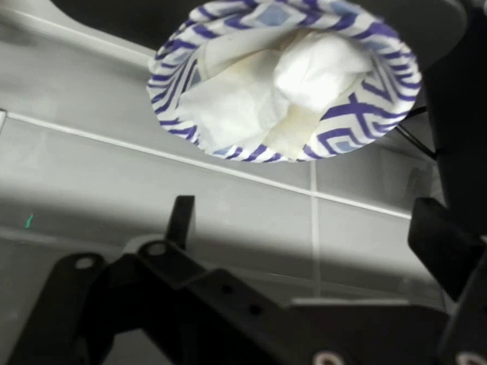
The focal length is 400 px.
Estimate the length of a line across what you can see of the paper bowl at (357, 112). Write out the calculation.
Physical size ≈ 13.9 cm
Opposite edges: (149, 79), (420, 71)
Size in the image = √((420 − 149)² + (79 − 71)²) = 271 px
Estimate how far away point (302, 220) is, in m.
0.462
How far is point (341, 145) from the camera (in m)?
0.273
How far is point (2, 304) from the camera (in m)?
0.304
